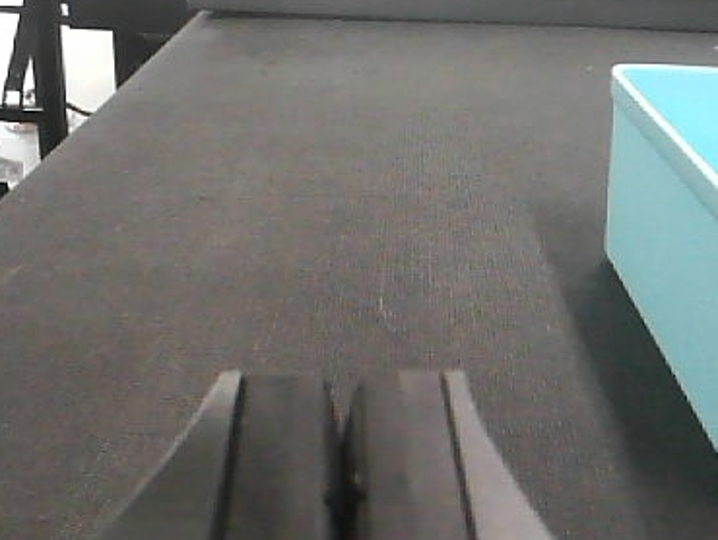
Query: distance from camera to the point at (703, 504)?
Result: 13.4 in
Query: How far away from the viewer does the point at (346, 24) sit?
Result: 38.3 in
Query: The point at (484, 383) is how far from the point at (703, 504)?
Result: 3.7 in
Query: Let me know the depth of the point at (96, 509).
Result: 12.8 in
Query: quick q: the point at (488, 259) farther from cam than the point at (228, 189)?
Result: nope
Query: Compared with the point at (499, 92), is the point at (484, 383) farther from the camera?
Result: nope
